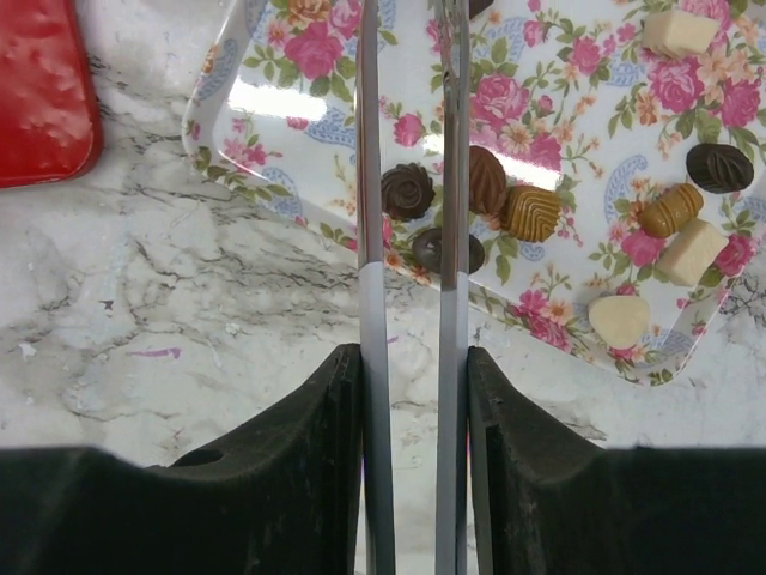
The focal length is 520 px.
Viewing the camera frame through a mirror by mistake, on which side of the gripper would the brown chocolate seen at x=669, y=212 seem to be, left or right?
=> Left.
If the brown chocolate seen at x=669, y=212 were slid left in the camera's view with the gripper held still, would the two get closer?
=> Yes.
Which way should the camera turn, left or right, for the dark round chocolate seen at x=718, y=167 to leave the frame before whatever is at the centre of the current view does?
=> Left.
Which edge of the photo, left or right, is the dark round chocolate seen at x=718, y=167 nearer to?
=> Right.
